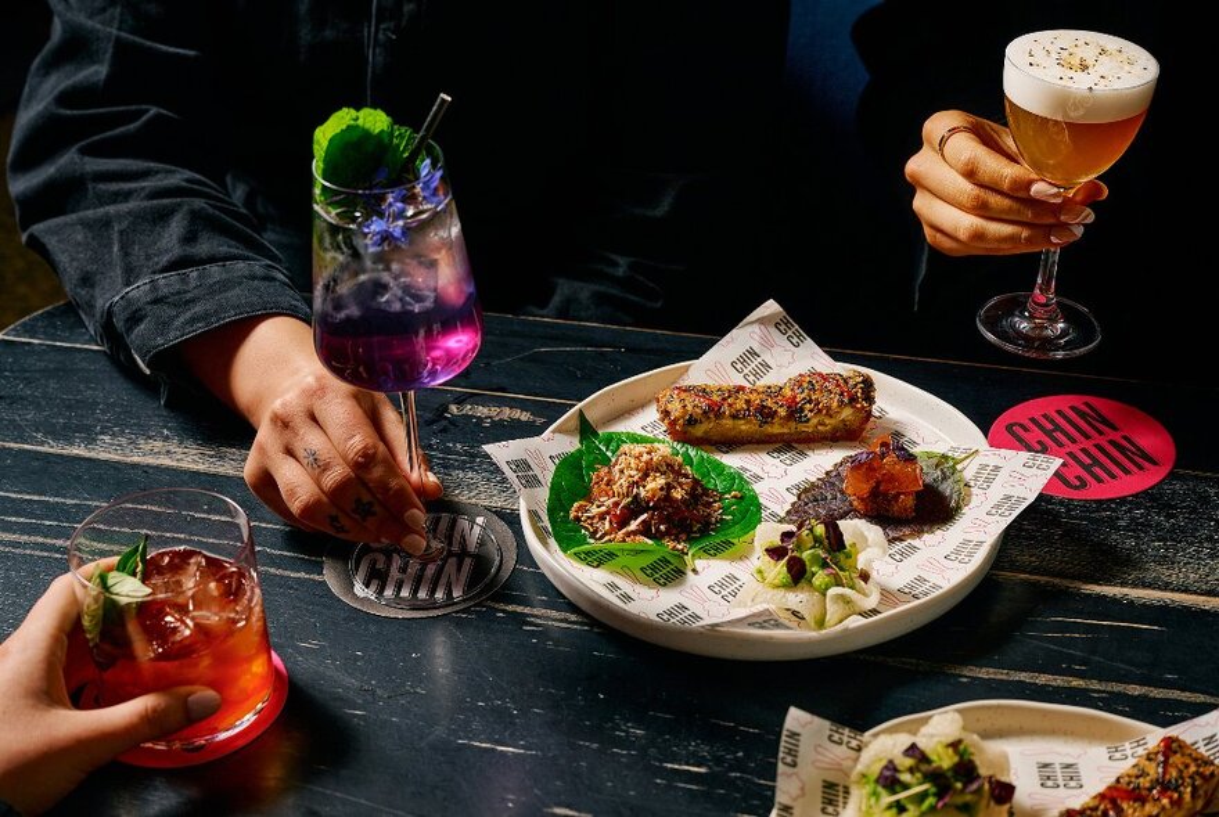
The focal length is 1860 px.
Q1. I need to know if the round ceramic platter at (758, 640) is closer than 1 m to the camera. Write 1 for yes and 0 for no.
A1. 1

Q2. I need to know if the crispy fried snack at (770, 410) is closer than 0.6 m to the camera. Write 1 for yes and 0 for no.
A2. 0

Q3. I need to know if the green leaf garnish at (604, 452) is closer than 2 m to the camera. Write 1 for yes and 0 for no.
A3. 1

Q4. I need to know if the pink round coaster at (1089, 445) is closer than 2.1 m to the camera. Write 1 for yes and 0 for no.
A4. 1

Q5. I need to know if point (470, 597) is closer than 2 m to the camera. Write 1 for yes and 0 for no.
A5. 1

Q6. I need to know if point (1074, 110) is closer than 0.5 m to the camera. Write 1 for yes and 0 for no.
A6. 0

